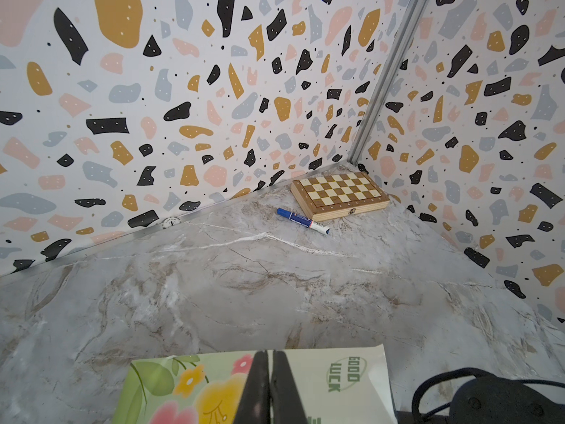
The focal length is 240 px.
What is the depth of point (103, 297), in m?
0.400
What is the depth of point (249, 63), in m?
0.438
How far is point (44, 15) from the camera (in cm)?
26.8
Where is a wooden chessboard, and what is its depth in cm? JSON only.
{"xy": [332, 196], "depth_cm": 61.7}
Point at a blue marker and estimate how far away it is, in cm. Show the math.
Pixel: (289, 214)
Edge pixels: (277, 210), (328, 231)
Size in the image = √((328 − 277)² + (231 − 210)²) = 55 px
Real size ≈ 12.9 cm
Depth = focal length × real size ÷ size in the image = 240 × 12.9 ÷ 55 = 56.3 cm
